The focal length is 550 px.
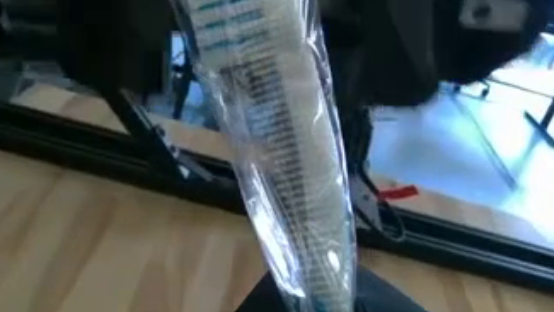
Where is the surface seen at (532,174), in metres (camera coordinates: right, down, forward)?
(1.490, 0.112, 3.242)

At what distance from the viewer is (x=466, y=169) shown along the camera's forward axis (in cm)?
302.0

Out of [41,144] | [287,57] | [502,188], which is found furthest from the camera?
[502,188]

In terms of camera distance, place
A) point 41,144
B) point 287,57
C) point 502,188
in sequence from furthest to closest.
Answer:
point 502,188
point 41,144
point 287,57

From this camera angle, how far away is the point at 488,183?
115.56 inches

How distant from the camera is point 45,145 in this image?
0.543 meters

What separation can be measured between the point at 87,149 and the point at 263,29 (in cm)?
51.5

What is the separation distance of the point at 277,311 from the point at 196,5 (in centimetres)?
4.5

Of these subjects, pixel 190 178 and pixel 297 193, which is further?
pixel 190 178

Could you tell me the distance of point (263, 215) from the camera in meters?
0.084

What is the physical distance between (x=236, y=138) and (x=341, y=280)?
0.027 metres

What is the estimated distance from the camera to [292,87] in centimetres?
8.2

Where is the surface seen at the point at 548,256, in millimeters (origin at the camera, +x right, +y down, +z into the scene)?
(298, 111, 605)

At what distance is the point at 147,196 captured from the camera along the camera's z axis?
538mm

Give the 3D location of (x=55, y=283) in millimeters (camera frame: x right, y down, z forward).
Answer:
(-162, 94, 400)

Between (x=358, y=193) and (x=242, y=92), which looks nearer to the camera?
(x=242, y=92)

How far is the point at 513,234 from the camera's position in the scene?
2.085ft

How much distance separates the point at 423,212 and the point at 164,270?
1.043ft

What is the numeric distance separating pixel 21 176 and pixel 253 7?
49.2cm

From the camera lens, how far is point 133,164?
21.78 inches

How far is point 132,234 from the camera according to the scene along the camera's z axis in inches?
18.86

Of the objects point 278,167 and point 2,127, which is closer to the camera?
point 278,167

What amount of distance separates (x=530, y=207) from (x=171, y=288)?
2.743 metres
